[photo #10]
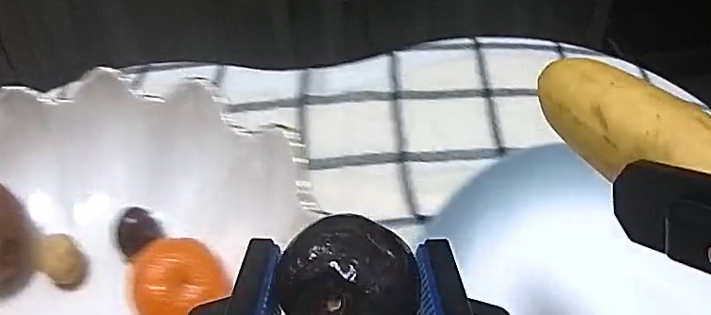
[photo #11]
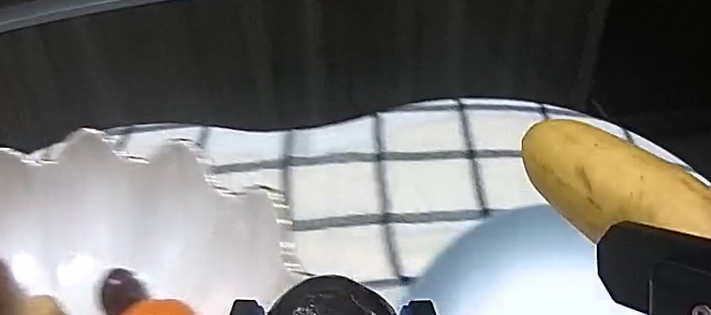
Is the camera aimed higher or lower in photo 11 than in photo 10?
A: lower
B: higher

B

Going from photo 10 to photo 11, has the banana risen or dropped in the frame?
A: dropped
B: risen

A

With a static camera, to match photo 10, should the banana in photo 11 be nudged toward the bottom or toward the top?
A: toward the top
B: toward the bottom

A

